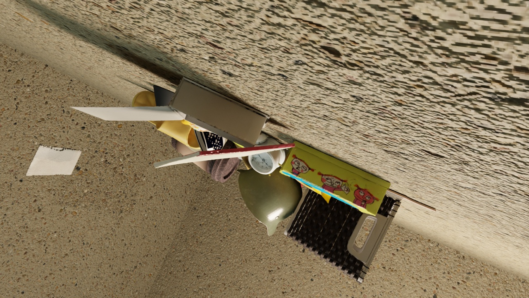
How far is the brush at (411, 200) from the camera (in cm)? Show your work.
Edge pixels: (387, 192), (436, 208)
True size across the line of sight ≈ 12.2 cm
Size in the image = √((436 - 387)² + (208 - 192)²) = 52 px
Focal length ≈ 380 px
Depth = focal length · true size / size in the image = 380 · 12.2 / 52 = 89.2 cm
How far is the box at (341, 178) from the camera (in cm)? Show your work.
Edge pixels: (287, 156), (382, 200)
True size across the line of sight ≈ 23.0 cm
Size in the image = √((382 - 287)² + (200 - 156)²) = 105 px
Depth = focal length · true size / size in the image = 380 · 23.0 / 105 = 83.2 cm
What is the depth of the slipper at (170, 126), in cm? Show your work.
Edge pixels: (136, 94), (199, 151)
True size across the line of sight ≈ 24.2 cm
Size in the image = √((199 - 136)² + (151 - 94)²) = 85 px
Depth = focal length · true size / size in the image = 380 · 24.2 / 85 = 108.2 cm
